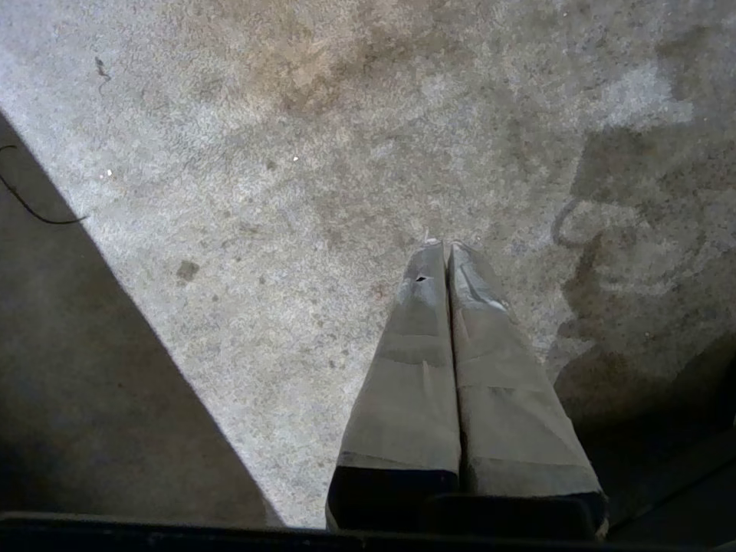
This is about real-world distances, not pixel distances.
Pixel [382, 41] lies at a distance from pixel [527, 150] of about 15.0cm.
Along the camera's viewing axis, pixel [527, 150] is 41.5cm out.
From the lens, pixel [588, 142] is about 40.8cm away.
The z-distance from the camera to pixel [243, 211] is 46.1cm.
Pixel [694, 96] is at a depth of 38.7cm.
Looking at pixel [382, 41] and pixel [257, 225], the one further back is pixel [257, 225].
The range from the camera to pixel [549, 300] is 45.5cm.
